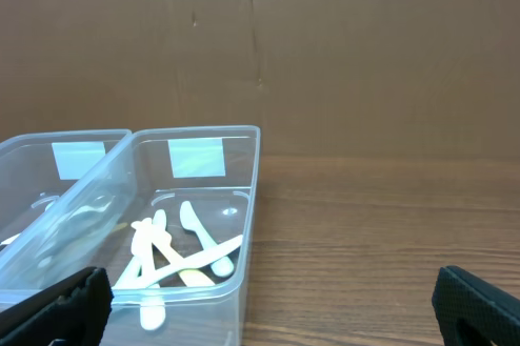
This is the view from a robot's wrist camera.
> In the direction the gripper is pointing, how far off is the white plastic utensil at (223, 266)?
209 millimeters
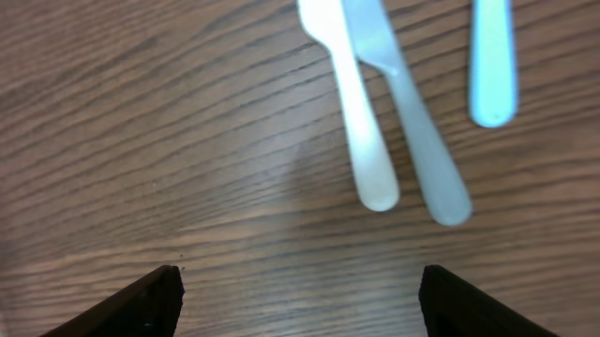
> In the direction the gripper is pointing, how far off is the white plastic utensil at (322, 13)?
113 millimeters
